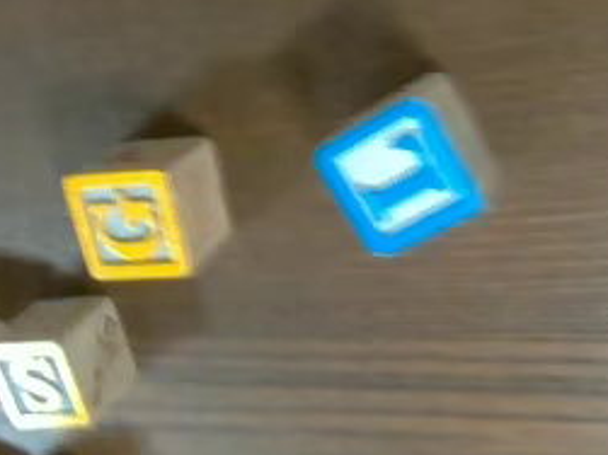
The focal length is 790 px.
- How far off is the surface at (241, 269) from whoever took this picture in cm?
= 24.4
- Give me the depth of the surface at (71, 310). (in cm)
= 25.7
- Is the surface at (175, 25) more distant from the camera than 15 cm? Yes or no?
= Yes
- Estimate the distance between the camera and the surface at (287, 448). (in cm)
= 26.6
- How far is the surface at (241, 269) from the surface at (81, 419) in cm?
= 6.9
